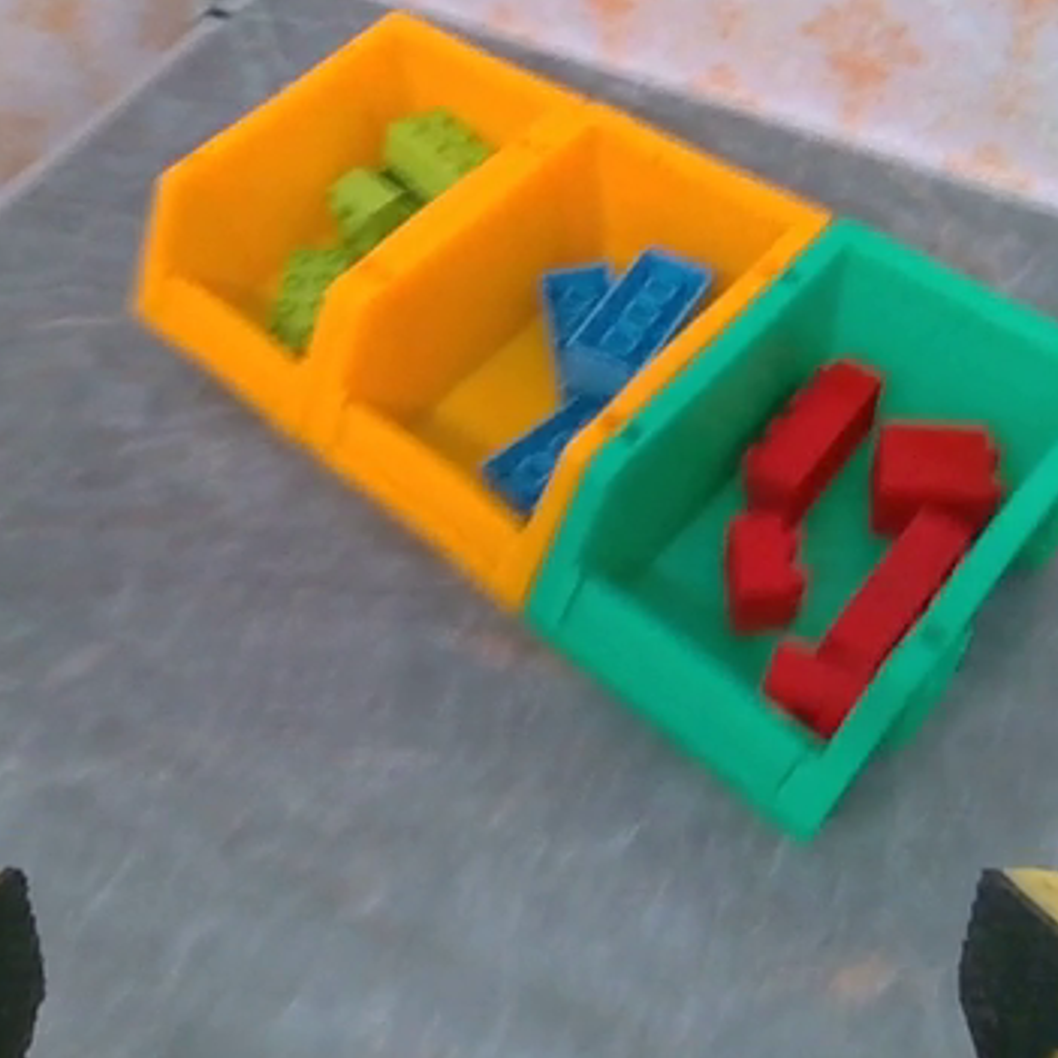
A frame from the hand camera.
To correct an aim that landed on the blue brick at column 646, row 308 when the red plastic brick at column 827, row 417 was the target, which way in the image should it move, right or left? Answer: Right.
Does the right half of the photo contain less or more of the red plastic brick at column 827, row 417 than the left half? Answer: More.
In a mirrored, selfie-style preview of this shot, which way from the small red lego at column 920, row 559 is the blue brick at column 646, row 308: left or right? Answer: Right.
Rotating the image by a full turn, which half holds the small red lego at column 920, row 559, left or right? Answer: Right.
